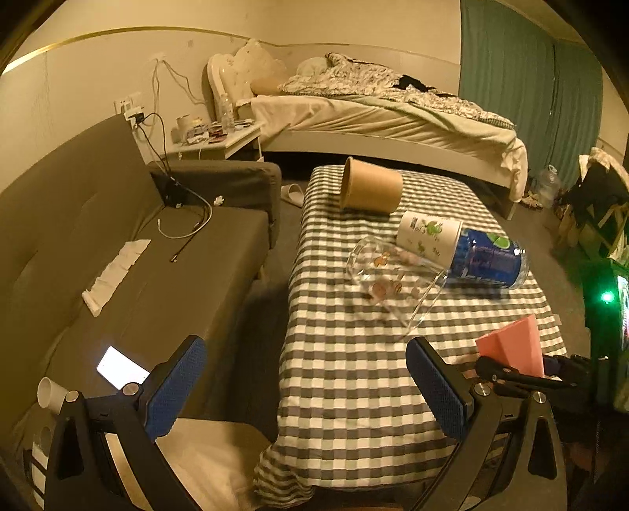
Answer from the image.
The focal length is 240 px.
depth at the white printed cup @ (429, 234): 0.271 metres
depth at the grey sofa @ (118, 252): 0.654 metres
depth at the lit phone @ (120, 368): 0.379 metres
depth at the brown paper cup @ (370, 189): 0.339 metres
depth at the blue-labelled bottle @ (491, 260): 0.234 metres
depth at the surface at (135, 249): 0.656 metres
